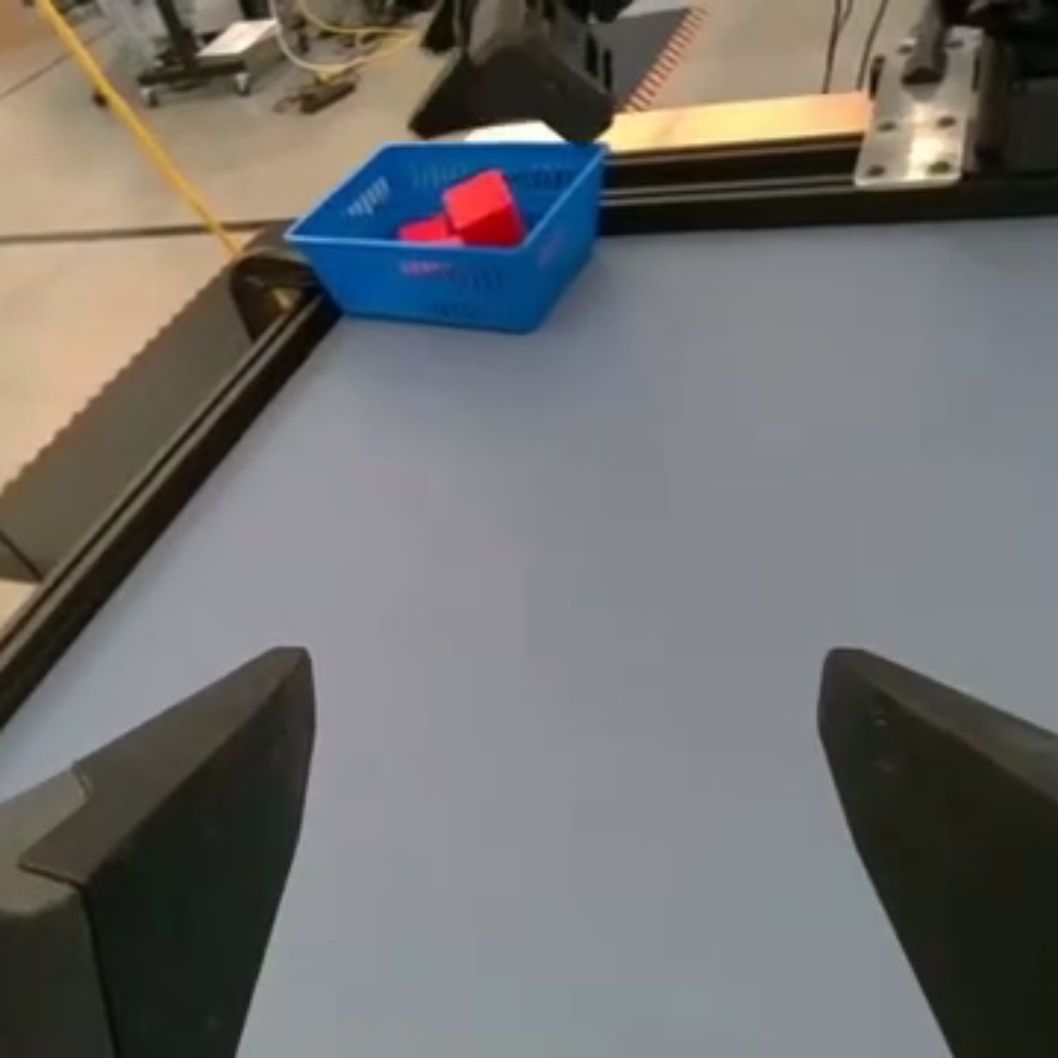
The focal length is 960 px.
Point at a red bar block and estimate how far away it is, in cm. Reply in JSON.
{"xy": [480, 204], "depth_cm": 49.5}
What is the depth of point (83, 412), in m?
2.330
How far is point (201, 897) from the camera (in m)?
0.075
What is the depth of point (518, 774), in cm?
30.7
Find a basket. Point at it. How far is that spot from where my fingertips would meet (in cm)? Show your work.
Where the fingertips would meet: at (572, 704), depth: about 11.0 cm
Basket: at (486, 289), depth: about 48.7 cm
Forward = object depth - fingertip depth = 48.7 - 11.0 = 37.7 cm
Right of the fingertips: about -0.9 cm
Down from the fingertips: about -14.6 cm
Straight-line distance = sqrt(forward^2 + right^2 + down^2) = sqrt(37.7^2 + (-0.9)^2 + (-14.6)^2) = 40.4 cm
